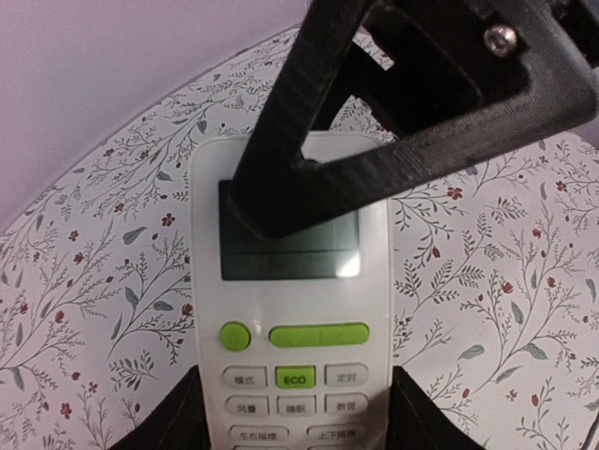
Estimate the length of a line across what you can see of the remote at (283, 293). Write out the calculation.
True span ≈ 5.1 cm
Opposite edges: (192, 294), (389, 292)
Span in the image = √((389 − 192)² + (294 − 292)²) = 197 px
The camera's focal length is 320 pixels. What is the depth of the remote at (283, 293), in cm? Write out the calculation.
Distance from the camera = focal length × true span / span in the image = 320 × 5.1 / 197 = 8.3 cm
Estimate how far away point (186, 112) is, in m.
0.45
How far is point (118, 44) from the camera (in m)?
0.39
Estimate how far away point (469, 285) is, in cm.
25.8
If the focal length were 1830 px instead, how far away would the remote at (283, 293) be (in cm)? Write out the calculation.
Distance from the camera = focal length × true span / span in the image = 1830 × 5.1 / 197 = 47.4 cm
